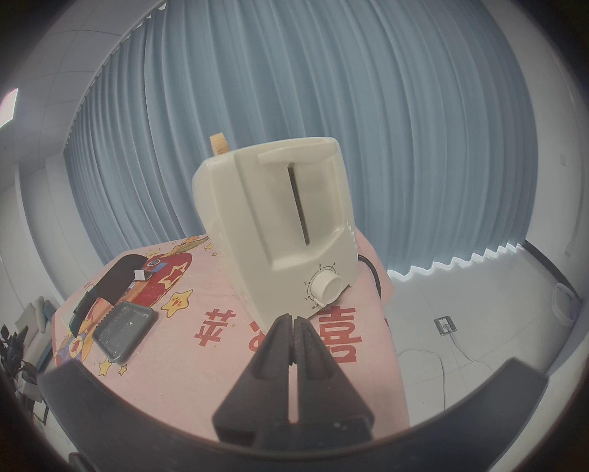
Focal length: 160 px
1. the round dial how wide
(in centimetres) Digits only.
2.9
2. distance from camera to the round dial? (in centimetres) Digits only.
12.4
